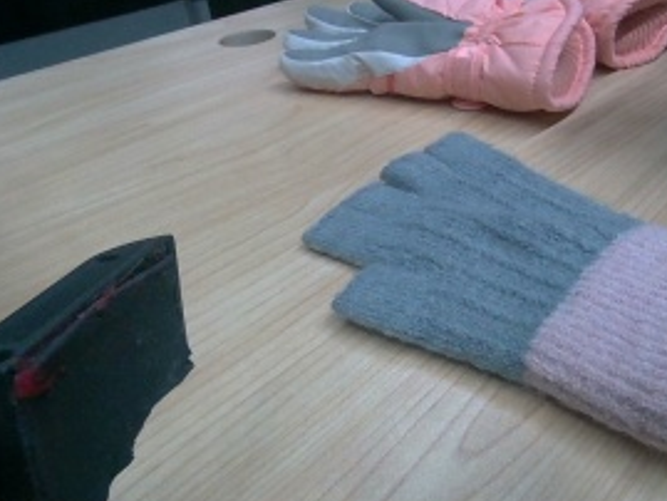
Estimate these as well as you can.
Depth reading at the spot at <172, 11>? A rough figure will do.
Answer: 1.68 m, roughly.
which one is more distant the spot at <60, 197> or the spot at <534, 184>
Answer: The spot at <60, 197> is the more distant one.
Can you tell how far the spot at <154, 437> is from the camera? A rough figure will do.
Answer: The spot at <154, 437> sits about 0.16 m away.
